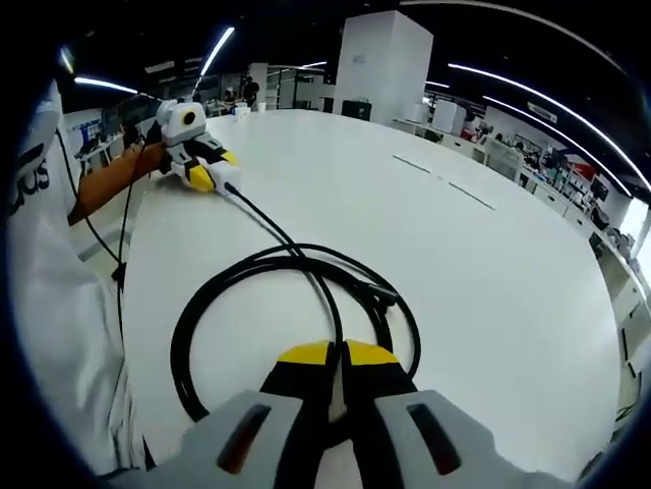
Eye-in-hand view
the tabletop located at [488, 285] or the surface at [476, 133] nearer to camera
the tabletop located at [488, 285]
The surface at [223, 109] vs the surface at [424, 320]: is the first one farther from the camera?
yes
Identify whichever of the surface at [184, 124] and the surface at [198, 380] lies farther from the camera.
the surface at [184, 124]
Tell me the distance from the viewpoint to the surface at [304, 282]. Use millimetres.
173 mm
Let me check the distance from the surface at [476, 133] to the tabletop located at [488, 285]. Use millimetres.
3136 mm
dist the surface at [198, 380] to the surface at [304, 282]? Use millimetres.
113 mm
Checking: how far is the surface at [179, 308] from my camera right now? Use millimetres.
132 mm
